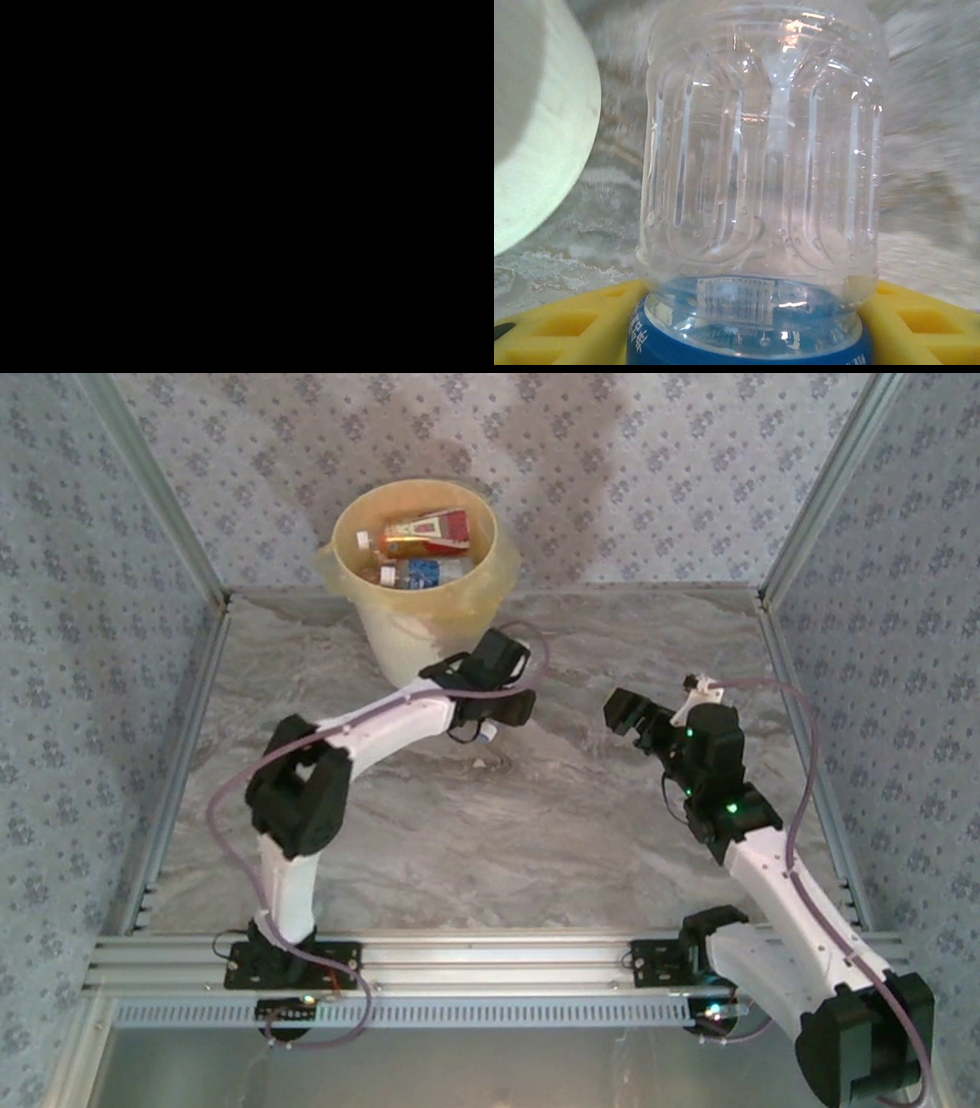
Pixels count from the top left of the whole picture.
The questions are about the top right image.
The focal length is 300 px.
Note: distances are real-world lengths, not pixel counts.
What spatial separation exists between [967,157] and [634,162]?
0.224 meters

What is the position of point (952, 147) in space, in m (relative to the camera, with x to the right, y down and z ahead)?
(0.145, -0.024, 0.201)

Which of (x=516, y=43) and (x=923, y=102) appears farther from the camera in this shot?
(x=923, y=102)

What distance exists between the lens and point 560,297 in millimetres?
180

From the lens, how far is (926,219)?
7.53 inches

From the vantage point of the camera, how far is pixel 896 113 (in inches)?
8.09

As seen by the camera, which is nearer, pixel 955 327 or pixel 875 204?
pixel 955 327

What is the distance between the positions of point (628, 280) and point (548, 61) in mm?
126

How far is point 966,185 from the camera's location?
0.196 metres

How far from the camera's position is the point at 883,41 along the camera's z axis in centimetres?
21.6

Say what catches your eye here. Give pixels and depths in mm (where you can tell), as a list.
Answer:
- clear blue-labelled bottle (760,152)
- bin (532,152): 141 mm

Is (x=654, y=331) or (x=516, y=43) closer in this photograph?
(x=654, y=331)

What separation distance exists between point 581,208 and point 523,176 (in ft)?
0.170

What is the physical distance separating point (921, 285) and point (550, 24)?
0.251 metres

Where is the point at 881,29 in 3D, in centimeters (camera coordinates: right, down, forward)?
(10.4, -11.3, 21.8)

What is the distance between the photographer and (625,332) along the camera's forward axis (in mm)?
68

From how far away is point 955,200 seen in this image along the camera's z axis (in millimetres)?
194

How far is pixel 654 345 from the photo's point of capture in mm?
61
